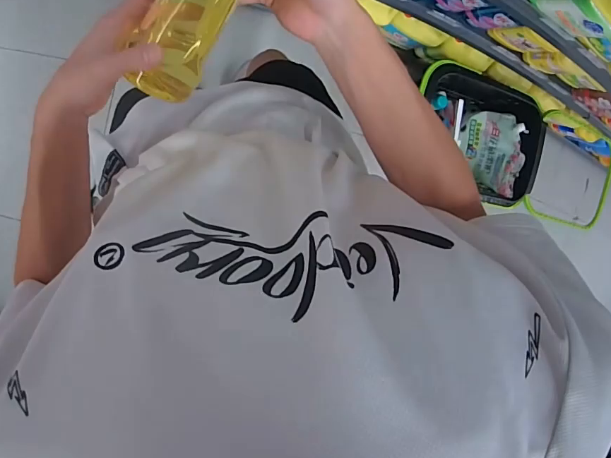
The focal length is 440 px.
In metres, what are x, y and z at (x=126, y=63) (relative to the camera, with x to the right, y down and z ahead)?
(-0.122, -0.118, 0.270)

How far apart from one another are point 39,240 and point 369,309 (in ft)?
1.036

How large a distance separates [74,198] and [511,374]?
384 millimetres

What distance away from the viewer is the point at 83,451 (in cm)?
15.3

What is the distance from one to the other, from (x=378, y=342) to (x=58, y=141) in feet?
1.008

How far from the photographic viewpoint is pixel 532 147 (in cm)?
133.9

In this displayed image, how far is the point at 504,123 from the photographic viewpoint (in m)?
1.352

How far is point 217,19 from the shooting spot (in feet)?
0.946

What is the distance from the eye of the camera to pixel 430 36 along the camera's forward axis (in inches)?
47.31

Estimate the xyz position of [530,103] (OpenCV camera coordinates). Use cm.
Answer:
(78.0, -38.4, 127.3)

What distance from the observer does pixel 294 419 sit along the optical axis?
0.167m

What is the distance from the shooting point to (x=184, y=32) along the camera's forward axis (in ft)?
0.982

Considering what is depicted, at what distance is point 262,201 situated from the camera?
301 mm

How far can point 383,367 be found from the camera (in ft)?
0.619

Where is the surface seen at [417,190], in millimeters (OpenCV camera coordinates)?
(111, -35, 413)

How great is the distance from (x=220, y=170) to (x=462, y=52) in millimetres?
1177

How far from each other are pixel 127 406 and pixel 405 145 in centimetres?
32.0
